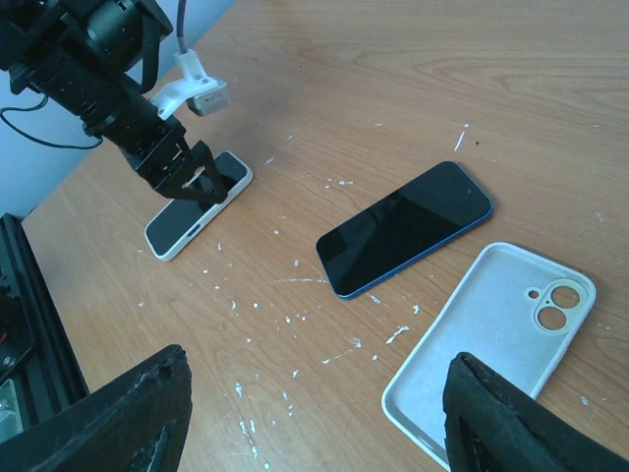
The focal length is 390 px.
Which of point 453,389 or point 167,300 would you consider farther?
point 167,300

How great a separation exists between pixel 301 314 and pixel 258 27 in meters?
0.548

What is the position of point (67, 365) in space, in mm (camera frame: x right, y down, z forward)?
(-291, 154, 448)

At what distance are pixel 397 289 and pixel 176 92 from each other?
0.968ft

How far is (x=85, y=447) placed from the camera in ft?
0.184

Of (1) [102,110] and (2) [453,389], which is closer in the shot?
(2) [453,389]

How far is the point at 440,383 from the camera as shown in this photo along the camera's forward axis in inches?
10.30

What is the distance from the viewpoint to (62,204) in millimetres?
657

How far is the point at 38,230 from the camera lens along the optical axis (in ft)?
2.129

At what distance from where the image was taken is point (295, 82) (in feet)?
1.737

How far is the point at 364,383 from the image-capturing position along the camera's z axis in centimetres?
28.6

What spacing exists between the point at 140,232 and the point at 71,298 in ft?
0.412

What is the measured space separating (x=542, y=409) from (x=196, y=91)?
0.405 m

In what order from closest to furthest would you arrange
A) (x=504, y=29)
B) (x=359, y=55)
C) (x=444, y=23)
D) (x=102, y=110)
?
1. (x=102, y=110)
2. (x=504, y=29)
3. (x=444, y=23)
4. (x=359, y=55)

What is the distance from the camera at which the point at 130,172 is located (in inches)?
23.88

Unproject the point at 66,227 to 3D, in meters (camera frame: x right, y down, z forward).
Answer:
(-0.397, -0.010, 0.610)

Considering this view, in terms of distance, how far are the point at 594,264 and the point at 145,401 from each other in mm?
290

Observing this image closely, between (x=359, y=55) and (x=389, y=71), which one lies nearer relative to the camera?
(x=389, y=71)

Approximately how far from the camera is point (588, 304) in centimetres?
24.3

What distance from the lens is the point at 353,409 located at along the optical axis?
0.918ft

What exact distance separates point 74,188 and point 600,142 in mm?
744

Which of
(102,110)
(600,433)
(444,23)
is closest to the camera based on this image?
(600,433)

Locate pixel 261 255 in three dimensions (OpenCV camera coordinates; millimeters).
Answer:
(-53, 22, 395)
